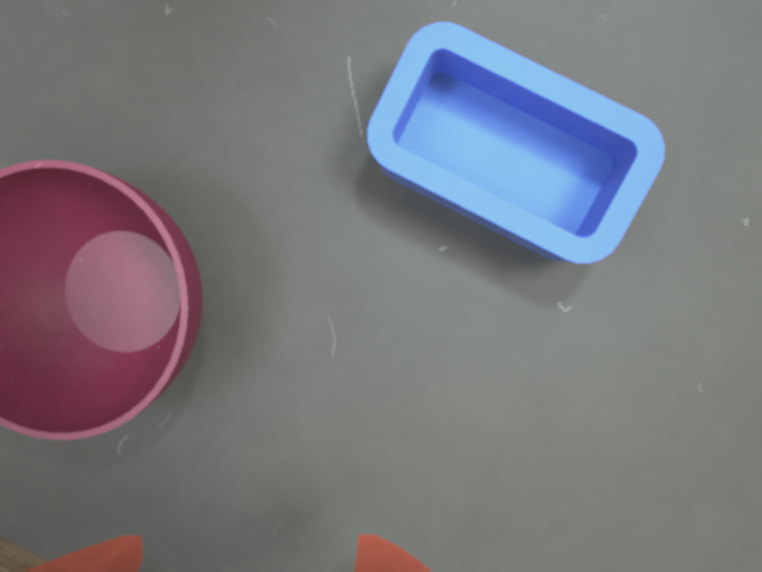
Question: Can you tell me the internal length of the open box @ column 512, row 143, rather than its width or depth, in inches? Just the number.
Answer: 2.7

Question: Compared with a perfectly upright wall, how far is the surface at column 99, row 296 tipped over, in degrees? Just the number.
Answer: 90

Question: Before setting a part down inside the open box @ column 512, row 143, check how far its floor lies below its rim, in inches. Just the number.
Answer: 0.9

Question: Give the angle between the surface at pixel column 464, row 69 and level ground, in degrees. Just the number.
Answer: 90

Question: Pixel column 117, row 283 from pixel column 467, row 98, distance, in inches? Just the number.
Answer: 5.7

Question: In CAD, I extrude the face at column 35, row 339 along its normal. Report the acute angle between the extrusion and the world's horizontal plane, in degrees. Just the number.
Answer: 35

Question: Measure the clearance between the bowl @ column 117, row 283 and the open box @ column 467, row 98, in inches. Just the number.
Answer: 2.6

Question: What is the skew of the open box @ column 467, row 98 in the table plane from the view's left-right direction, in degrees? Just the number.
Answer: 27

